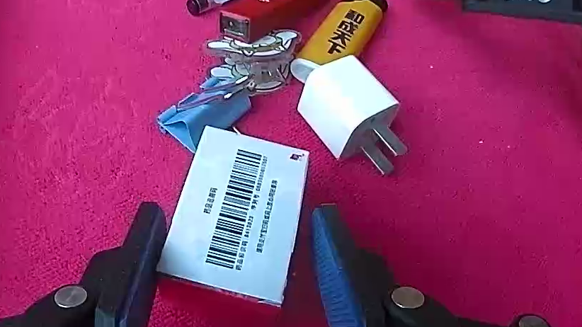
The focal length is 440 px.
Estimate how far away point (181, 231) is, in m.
0.10
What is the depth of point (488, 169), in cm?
17.0
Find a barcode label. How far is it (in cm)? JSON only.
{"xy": [231, 229], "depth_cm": 10.7}
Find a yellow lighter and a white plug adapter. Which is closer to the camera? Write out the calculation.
Yellow lighter: at (349, 25), depth ≈ 20.2 cm
White plug adapter: at (345, 105), depth ≈ 15.0 cm
Comparison: 15.0 < 20.2
Closer: white plug adapter
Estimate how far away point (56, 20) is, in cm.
20.0
